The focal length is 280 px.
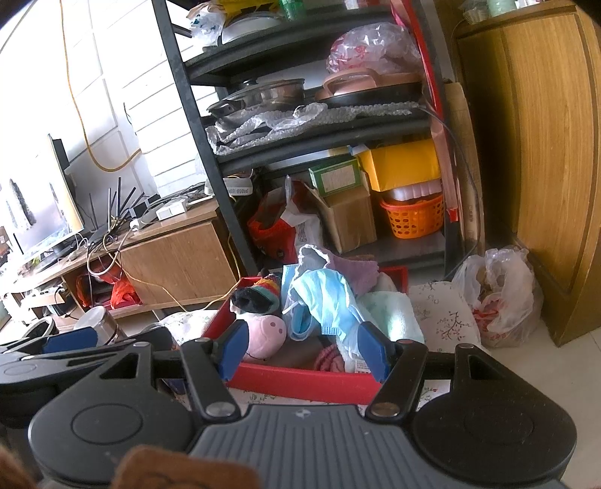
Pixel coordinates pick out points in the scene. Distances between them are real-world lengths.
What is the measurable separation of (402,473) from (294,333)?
30.0 cm

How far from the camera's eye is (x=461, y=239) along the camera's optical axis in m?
0.676

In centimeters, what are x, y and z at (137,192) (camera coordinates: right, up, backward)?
(-73.8, 30.8, -106.7)

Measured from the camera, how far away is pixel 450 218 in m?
0.635

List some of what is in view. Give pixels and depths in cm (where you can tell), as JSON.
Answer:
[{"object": "purple cloth", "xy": [357, 269], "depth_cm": 38.1}, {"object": "wooden cabinet", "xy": [556, 151]}, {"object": "plastic bag", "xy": [500, 293], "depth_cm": 52.4}, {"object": "dark striped sock", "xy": [259, 295], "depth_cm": 34.0}, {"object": "pale green towel", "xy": [394, 314], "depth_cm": 30.1}]

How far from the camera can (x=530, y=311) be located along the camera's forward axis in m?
0.386

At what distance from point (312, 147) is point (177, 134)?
0.603 metres

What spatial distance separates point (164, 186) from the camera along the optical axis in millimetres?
1001

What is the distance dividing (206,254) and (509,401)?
787 millimetres

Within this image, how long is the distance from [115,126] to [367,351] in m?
1.332

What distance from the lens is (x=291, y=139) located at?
1.926 feet

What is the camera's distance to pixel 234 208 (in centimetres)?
69.3

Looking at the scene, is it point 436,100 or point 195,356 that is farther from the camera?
point 436,100

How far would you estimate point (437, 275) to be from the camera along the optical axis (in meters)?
0.744

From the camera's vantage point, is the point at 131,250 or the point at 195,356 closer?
the point at 195,356

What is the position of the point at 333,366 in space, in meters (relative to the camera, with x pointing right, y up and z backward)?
(0.036, -0.124, -0.316)

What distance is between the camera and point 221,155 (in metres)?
0.605

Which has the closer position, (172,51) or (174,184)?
(172,51)
